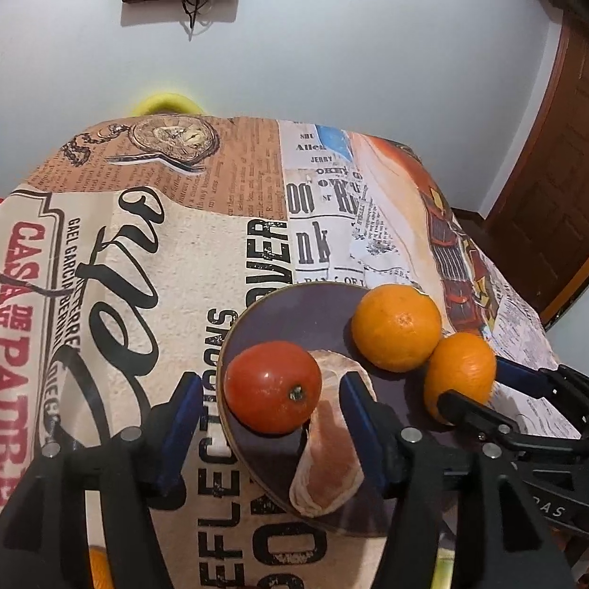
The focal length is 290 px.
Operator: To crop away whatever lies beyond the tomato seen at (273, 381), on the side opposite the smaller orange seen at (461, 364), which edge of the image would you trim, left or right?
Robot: left
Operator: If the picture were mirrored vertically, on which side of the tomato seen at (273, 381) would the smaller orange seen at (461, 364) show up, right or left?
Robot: right
